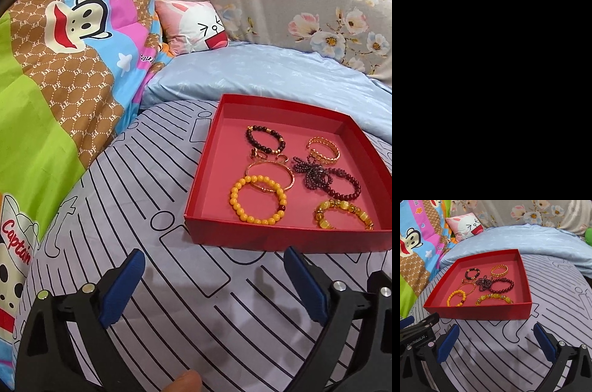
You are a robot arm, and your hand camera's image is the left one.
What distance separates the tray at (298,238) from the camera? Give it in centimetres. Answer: I'd say 12.7 centimetres.
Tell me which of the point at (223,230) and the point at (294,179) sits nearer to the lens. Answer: Looks like the point at (223,230).
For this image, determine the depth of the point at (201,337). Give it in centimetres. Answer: It's 11.9 centimetres away.
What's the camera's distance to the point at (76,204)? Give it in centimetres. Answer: That's 22.0 centimetres.
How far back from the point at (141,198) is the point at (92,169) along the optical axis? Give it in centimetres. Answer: 4.8 centimetres behind.
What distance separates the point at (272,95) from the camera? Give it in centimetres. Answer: The point at (272,95) sits about 32.1 centimetres away.
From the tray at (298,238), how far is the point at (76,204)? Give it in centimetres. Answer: Estimated: 26.3 centimetres.
